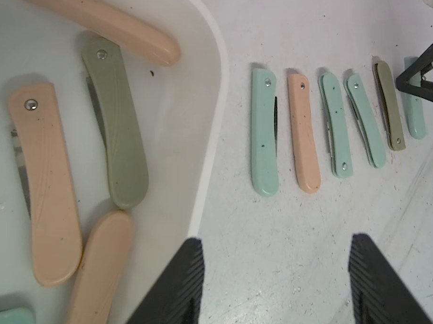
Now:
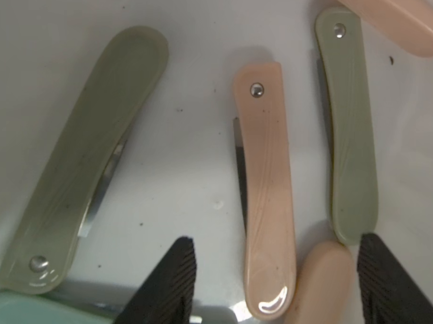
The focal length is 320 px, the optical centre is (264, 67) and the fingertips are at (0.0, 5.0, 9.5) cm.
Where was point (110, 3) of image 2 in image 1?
out of view
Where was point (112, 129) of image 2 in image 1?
out of view
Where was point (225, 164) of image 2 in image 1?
[7, 170]
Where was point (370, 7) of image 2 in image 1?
[118, 36]
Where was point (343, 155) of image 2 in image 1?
[113, 142]
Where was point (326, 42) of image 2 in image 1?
[91, 64]
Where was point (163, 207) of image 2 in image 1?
out of view
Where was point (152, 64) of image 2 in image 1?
out of view
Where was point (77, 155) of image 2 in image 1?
out of view
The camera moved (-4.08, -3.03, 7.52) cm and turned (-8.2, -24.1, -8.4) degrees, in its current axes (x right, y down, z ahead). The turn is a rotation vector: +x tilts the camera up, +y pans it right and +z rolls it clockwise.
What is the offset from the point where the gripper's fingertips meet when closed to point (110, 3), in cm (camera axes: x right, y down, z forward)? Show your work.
In image 1: out of view, so can't triangulate
Estimated depth ~ 11.9 cm
Right of the camera ~ -5.7 cm
Down from the camera ~ -2.2 cm
Offset = (right, down, depth) - fingertips = (-5.7, -2.2, 11.9) - (0.0, 5.0, 9.5) = (-5.7, -7.2, 2.4) cm
Is that point where the fingertips would close? no
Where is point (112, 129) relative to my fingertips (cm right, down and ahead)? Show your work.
In image 1: out of view, so can't triangulate
Estimated depth ~ 11.8 cm
Right of the camera ~ -5.6 cm
Down from the camera ~ 2.1 cm
Offset = (right, down, depth) - fingertips = (-5.6, 2.1, 11.8) - (0.0, 5.0, 9.5) = (-5.6, -2.9, 2.3) cm
Is that point where the fingertips would close? no
